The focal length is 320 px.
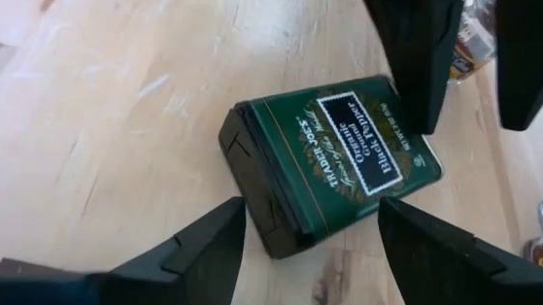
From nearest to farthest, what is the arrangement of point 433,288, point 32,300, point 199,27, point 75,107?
point 32,300 → point 433,288 → point 75,107 → point 199,27

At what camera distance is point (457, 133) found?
20.1cm

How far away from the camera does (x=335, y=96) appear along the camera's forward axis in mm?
128

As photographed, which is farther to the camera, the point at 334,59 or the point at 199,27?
the point at 334,59

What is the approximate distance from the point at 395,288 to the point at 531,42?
132mm

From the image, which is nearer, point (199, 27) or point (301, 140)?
point (301, 140)

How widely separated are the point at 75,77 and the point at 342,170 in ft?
0.354

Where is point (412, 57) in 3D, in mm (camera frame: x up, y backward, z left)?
(38, -124, -57)

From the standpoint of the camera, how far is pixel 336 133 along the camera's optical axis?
119 millimetres

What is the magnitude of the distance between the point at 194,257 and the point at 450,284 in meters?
0.055

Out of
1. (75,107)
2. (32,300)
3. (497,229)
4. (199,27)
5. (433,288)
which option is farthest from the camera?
(497,229)

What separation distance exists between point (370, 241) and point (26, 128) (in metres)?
0.142

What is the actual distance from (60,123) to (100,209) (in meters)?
0.035

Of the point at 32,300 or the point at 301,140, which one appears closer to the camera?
the point at 32,300

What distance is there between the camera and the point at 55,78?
122 mm

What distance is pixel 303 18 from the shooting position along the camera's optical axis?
0.621 ft

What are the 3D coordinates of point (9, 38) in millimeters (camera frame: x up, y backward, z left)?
(42, -122, 97)

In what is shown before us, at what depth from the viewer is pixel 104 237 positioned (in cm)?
10.6

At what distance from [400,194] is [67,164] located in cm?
12.1

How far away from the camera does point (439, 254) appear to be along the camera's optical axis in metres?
0.070

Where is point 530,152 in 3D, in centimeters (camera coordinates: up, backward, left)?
(0.0, -22.7, -19.5)

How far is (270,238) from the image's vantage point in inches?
4.58

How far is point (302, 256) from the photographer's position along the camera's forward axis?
0.128 meters
